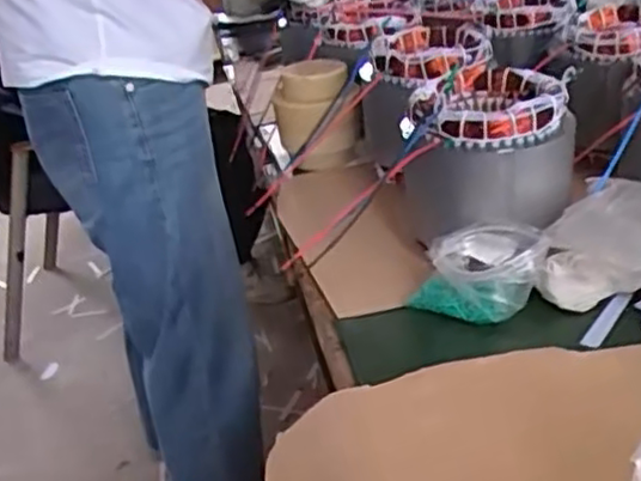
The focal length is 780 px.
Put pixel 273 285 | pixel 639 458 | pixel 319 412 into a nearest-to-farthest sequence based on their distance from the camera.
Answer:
1. pixel 639 458
2. pixel 319 412
3. pixel 273 285

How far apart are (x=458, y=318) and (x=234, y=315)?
468mm

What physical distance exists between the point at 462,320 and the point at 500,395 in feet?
0.40

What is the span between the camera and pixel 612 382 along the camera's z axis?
558 mm

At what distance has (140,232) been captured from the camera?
1.02 m

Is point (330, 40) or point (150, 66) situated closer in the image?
point (150, 66)

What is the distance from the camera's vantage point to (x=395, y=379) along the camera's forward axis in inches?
23.72

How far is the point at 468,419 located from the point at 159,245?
0.57 m

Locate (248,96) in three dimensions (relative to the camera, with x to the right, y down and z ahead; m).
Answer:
(-0.136, -0.269, 1.461)

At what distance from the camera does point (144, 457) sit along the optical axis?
5.684 ft

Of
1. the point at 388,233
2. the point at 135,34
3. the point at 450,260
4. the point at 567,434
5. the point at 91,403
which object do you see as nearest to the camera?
the point at 567,434

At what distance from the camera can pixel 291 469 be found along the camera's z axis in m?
0.61

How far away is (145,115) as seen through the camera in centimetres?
98.2

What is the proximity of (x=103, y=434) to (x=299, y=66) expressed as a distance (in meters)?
1.17

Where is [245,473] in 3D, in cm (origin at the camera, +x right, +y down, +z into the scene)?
(-11.4, 35.5, 118.1)

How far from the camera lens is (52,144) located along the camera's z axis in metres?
1.02

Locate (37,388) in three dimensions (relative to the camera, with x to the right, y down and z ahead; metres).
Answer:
(-0.782, 0.409, 2.141)

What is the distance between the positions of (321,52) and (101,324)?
1500mm

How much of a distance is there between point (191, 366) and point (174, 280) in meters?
0.15

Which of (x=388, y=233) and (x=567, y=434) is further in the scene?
(x=388, y=233)

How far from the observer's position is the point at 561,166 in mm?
711

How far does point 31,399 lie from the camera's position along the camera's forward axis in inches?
82.35

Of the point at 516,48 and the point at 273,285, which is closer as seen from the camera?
the point at 516,48
